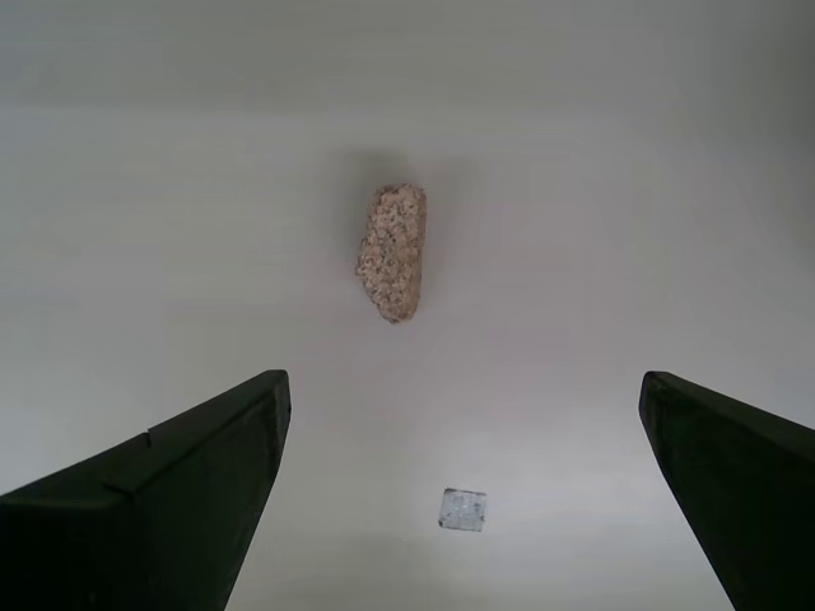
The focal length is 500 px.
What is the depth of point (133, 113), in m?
0.253
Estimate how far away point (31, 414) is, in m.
0.277
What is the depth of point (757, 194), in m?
0.257
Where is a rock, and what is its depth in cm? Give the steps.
Pixel: (389, 264)
Endpoints: (385, 317), (396, 186)
Span in pixels = sqrt((396 - 385)**2 + (317 - 186)**2) = 131 px
Physical span ~ 6.2 cm
Depth = focal length * physical span / span in pixels = 500 * 6.2 / 131 = 23.7 cm
